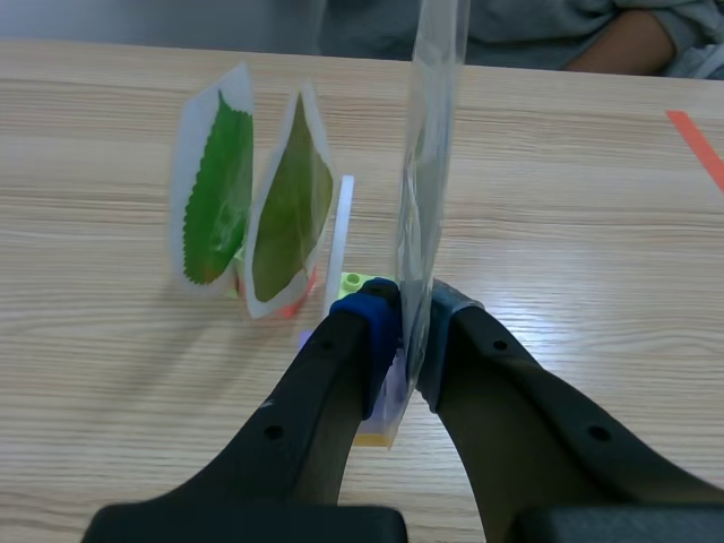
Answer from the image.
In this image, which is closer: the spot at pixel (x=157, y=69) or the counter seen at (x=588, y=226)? the counter seen at (x=588, y=226)
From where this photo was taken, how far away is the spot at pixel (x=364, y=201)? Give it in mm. ~321 millimetres
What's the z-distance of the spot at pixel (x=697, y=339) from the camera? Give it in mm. ~265 millimetres
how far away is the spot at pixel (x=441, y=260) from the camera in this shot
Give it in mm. ~293 millimetres
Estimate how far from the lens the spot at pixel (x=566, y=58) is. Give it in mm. ~640 millimetres
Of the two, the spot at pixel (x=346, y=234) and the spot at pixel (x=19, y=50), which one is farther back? the spot at pixel (x=19, y=50)
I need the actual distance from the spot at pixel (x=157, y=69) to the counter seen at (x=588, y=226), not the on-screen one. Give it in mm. ~401 millimetres
